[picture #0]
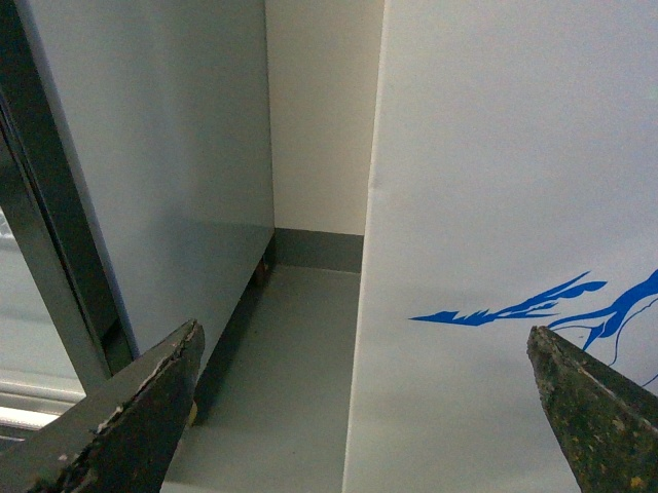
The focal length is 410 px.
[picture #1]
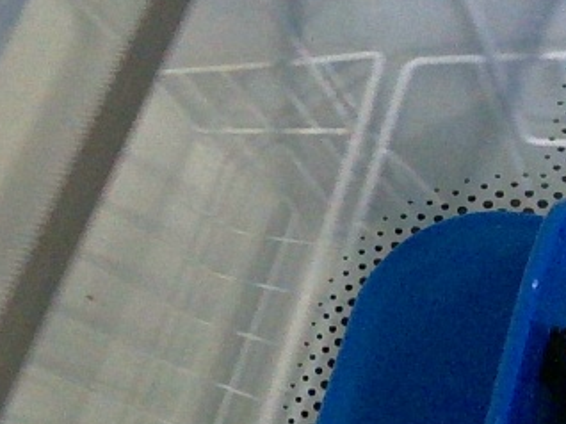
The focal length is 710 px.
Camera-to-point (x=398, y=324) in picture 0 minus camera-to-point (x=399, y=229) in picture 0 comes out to 4.2 centimetres.
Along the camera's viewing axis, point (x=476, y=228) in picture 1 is 11.8 centimetres out.
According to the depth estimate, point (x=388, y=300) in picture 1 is 12.2 centimetres from the camera.
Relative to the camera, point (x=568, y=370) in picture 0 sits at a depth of 8.6 centimetres.
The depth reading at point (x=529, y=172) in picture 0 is 21.6 centimetres.
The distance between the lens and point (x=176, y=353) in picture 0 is 8.4 centimetres.
